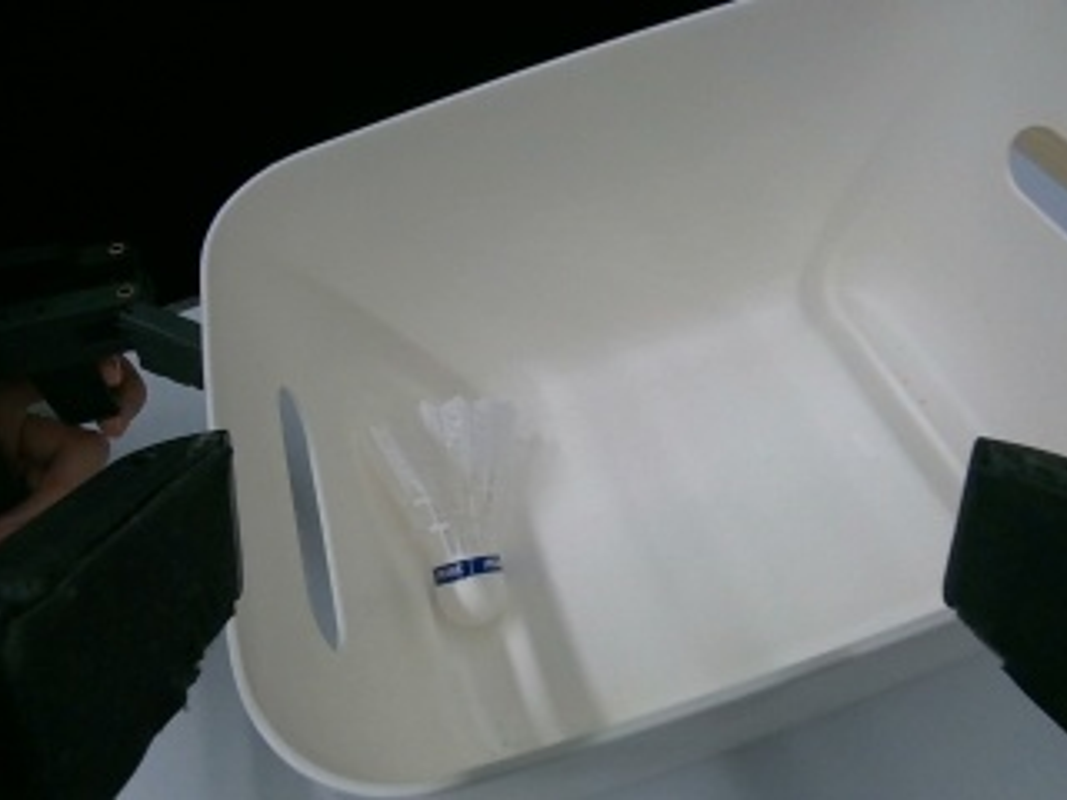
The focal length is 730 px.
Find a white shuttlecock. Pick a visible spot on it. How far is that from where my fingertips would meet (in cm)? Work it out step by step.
Where the fingertips would meet: pixel (576, 442), depth ~ 11.2 cm
White shuttlecock: pixel (445, 451), depth ~ 28.9 cm
Ahead = object depth - fingertip depth = 28.9 - 11.2 = 17.7 cm
Right of the fingertips ~ -3.8 cm
Down from the fingertips ~ 1.4 cm
Straight-line distance = sqrt(ahead**2 + right**2 + down**2) = sqrt(17.7**2 + (-3.8)**2 + 1.4**2) = 18.2 cm
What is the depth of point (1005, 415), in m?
0.277
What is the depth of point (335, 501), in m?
0.229
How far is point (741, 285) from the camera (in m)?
0.333
